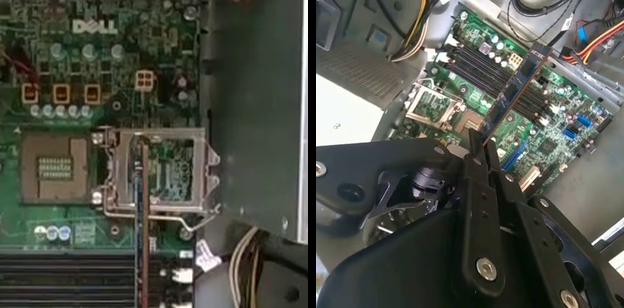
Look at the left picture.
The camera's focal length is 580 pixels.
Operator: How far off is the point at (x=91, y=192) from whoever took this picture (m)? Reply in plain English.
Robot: 0.344 meters, roughly.
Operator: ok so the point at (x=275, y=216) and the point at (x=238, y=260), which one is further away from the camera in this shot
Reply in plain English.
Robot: Looks like the point at (x=238, y=260).
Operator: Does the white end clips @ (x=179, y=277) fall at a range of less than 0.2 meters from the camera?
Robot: No
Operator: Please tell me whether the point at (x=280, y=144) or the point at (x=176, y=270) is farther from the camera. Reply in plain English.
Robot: The point at (x=176, y=270), I'd say.
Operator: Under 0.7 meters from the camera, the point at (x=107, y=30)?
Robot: Yes
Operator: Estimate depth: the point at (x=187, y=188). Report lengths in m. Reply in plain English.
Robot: Roughly 0.353 meters.
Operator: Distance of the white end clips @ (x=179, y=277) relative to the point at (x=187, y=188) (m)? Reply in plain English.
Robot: Estimated: 0.054 meters.
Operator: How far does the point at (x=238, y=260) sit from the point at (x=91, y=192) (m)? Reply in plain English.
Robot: Straight line: 0.098 meters.
